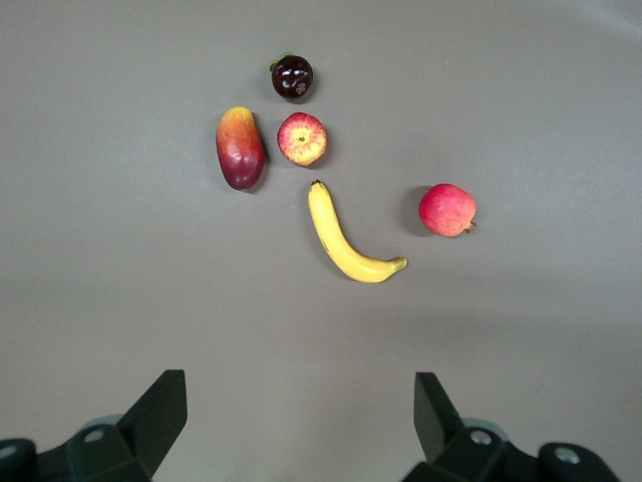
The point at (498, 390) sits 64 centimetres from the camera.
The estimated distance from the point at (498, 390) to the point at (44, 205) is 81 centimetres.
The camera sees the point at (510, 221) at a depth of 61 centimetres.
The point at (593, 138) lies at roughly 59 centimetres from the camera.
